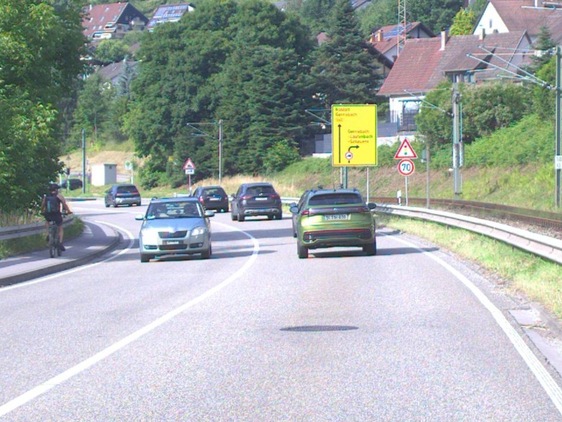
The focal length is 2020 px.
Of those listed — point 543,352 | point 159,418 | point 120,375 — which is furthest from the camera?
point 543,352

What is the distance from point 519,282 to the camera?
29.8m

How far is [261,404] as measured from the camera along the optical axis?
544 inches

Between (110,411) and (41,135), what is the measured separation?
38.1 m

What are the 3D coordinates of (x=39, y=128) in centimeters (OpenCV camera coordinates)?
(-602, -204, 5060)

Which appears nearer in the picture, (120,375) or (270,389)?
(270,389)

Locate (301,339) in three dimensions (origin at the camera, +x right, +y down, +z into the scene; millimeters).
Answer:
(202, 1241, 19671)

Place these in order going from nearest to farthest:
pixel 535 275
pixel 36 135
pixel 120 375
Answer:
pixel 120 375
pixel 535 275
pixel 36 135

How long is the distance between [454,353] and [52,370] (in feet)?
11.8

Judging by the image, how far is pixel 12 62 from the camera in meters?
52.2

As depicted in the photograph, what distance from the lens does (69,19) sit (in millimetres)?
59530

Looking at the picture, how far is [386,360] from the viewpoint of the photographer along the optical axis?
17.5 metres

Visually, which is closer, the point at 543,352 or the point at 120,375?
the point at 120,375

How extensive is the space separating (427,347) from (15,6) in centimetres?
4177

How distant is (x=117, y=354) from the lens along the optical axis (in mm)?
18250

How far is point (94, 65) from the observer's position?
64.9 metres

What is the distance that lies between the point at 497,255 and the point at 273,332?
16.1 m

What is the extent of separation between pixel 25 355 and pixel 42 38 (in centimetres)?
4168

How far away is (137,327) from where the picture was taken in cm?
2183

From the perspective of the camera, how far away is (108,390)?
49.4 feet

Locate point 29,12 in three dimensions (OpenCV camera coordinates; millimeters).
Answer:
(-7328, -5743, 59268)

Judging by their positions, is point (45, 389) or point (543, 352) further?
point (543, 352)

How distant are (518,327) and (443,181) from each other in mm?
44758
